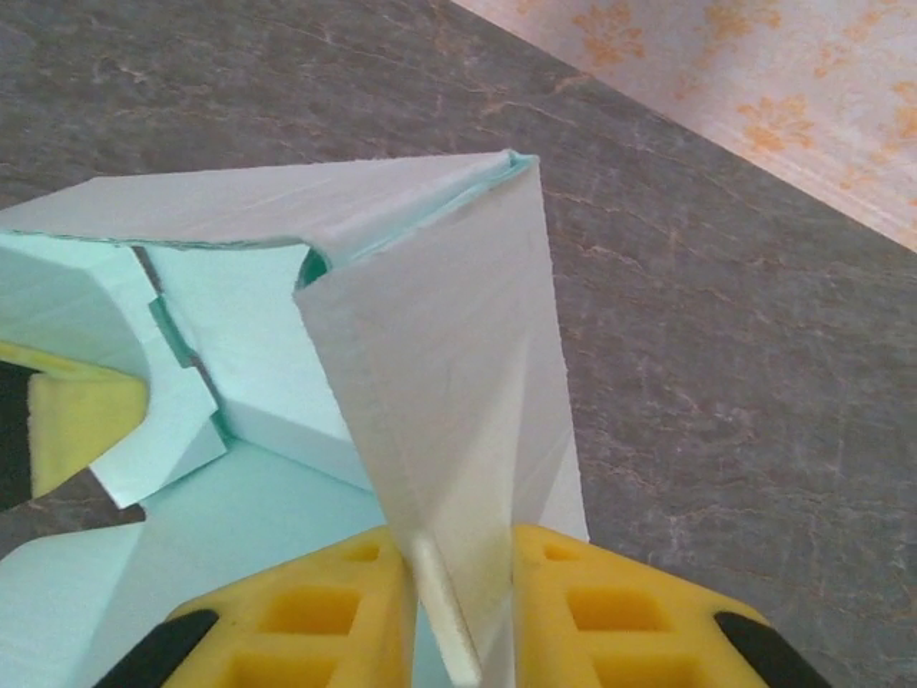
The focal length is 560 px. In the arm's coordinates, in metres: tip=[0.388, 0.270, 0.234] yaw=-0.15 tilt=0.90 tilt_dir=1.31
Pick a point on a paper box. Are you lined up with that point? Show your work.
Paper box: at (335, 328)
Going straight down, the gripper lands at: (466, 550)
Offset right in the image ≈ -0.020 m
Offset up in the image ≈ 0.020 m
Image right, in the arm's axes = (cos(yaw), sin(yaw)) = (cos(-0.15), sin(-0.15)) = (0.989, -0.149)
Image up, in the arm's axes = (-sin(yaw), cos(yaw)) = (0.149, 0.989)
Move = offset right * image right + offset up * image up = -0.020 * (0.989, -0.149) + 0.020 * (0.149, 0.989) = (-0.017, 0.023) m
Goal = tip + move = (0.388, 0.270) + (-0.017, 0.023) = (0.371, 0.293) m
Length of the move = sqrt((-0.017)^2 + 0.023^2) = 0.029 m
Lined up (within 0.02 m)? 0.029 >= 0.02, so no
